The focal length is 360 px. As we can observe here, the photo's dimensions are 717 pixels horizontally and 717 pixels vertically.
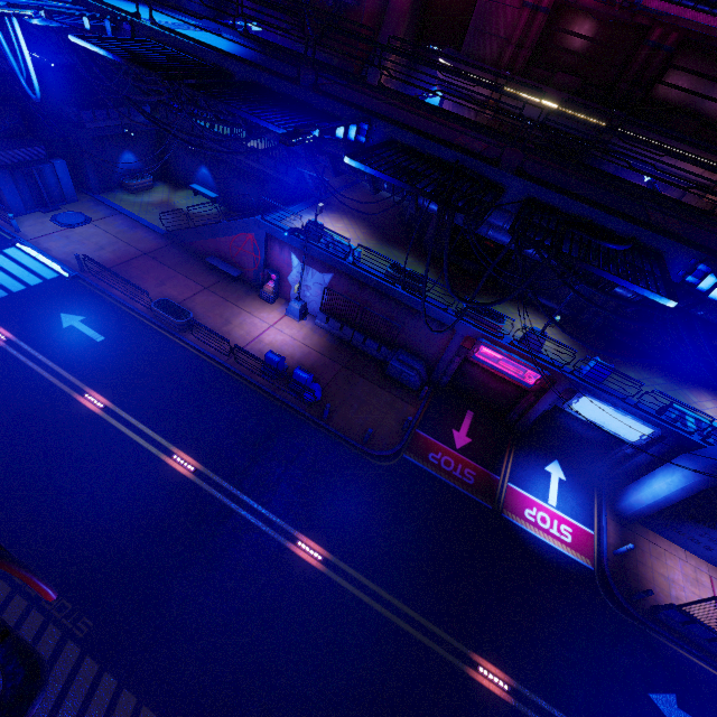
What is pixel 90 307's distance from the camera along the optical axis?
63.2 feet

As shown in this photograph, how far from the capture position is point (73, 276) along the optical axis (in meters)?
20.3

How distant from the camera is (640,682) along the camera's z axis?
1316 cm

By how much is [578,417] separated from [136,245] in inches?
1120

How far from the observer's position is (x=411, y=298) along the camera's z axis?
60.3ft

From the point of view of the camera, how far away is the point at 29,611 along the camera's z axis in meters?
10.7

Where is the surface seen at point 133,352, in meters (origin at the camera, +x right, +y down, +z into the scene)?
(-11.24, -0.31, 17.94)

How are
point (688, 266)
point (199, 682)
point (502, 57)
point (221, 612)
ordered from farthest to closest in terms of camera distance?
point (502, 57), point (221, 612), point (199, 682), point (688, 266)

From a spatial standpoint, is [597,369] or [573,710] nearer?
[573,710]

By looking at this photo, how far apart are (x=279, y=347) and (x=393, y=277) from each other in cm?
742

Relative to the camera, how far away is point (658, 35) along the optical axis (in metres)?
13.7

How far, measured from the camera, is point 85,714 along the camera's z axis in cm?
963

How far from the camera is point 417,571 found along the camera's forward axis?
1399 centimetres

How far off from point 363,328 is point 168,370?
10418 mm

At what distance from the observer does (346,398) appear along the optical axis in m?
18.8

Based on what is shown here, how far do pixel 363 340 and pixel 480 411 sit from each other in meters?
7.92

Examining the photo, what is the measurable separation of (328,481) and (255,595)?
4.91m

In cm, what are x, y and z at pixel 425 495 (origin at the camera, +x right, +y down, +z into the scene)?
(302, 623, 1627)

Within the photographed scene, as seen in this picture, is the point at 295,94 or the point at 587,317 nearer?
the point at 295,94

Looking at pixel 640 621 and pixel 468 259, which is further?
pixel 468 259

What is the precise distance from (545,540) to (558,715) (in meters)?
5.84

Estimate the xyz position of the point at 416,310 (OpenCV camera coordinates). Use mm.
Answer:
(3060, -2526, 19016)

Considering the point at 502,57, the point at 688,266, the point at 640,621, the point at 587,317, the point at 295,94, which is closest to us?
the point at 688,266
